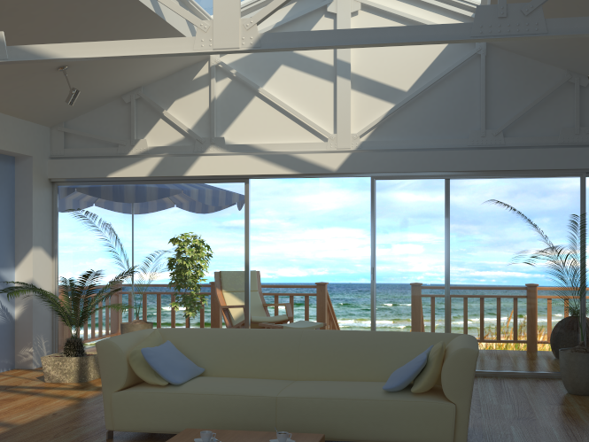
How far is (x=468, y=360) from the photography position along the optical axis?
15.0 ft

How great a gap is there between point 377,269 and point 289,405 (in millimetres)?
3239

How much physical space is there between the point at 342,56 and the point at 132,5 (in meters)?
2.29

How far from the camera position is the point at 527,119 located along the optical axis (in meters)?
7.59

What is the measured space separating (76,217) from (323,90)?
9.83ft

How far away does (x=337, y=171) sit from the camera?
25.8ft

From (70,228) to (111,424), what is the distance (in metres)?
3.95

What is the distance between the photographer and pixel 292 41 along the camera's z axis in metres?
3.98

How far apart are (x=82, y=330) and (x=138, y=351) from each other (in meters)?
3.63

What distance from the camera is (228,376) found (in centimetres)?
550

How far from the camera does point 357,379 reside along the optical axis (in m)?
5.30

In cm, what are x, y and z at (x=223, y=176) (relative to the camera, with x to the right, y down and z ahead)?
(-73, -45, 816)

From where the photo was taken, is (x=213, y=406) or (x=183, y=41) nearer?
(x=183, y=41)

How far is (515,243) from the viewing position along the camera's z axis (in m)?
7.54

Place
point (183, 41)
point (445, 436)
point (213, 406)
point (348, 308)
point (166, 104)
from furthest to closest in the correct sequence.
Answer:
point (348, 308) > point (166, 104) > point (213, 406) > point (445, 436) > point (183, 41)

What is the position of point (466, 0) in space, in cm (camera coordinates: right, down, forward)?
(167, -214, 765)

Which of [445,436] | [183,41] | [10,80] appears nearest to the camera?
[183,41]

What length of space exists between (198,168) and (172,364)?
11.1ft

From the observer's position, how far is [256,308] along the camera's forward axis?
965cm

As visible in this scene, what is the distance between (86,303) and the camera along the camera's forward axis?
7386 mm

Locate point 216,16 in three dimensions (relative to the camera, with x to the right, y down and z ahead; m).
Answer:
(-0.40, -1.04, 4.06)

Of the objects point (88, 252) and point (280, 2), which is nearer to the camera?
point (280, 2)

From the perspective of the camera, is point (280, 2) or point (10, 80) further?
point (10, 80)
